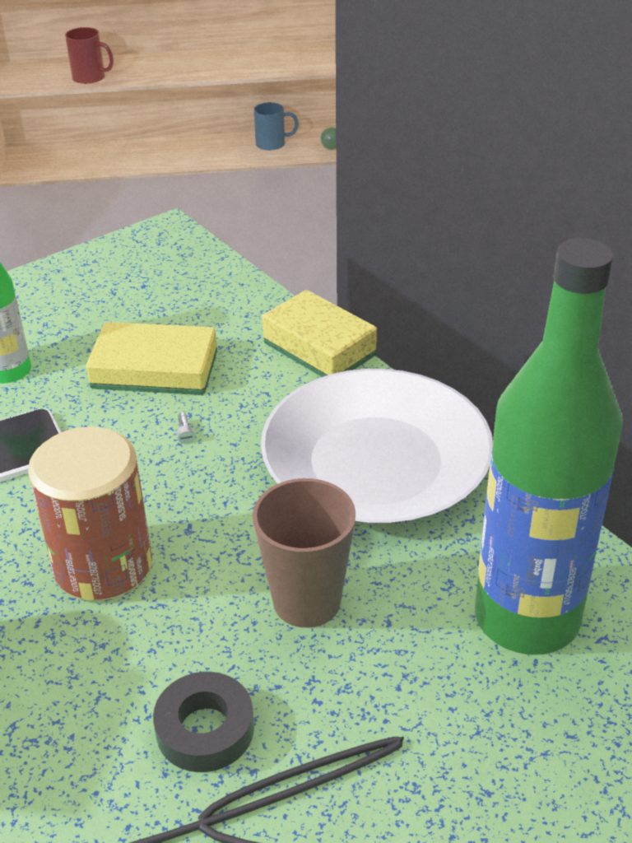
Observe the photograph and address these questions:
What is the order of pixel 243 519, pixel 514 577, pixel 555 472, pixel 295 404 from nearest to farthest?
pixel 555 472
pixel 514 577
pixel 243 519
pixel 295 404

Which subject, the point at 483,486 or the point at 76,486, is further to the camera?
the point at 483,486

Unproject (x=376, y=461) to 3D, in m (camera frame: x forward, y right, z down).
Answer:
(0.940, 0.050, 0.033)

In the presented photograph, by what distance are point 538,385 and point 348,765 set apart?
26.7cm

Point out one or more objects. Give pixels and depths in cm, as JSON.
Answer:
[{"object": "bottle", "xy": [550, 468], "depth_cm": 68.1}, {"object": "sponge", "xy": [152, 358], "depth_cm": 101.3}]

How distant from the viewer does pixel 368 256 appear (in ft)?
4.664

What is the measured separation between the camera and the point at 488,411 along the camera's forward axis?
4.425 ft

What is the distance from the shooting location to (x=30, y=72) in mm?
2783

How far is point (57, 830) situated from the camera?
698 millimetres

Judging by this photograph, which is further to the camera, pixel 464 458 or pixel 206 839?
pixel 464 458

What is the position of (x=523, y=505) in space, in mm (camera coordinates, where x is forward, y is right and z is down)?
(708, 128, 52)

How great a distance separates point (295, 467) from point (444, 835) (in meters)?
0.331

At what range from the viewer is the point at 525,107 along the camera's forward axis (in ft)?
3.598

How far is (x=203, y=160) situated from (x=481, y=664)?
91.14 inches

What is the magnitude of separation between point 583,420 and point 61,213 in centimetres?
226.5

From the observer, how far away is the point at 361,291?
146.7 cm

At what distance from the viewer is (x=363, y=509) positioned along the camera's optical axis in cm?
89.0

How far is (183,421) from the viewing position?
97.2 cm
